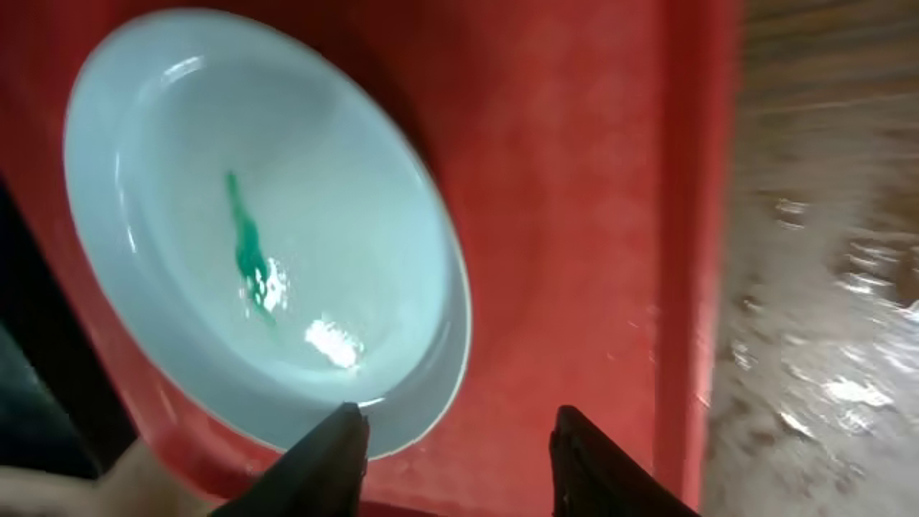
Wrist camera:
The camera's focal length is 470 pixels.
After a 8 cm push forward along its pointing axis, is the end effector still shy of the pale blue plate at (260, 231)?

yes

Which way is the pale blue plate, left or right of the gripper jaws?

left

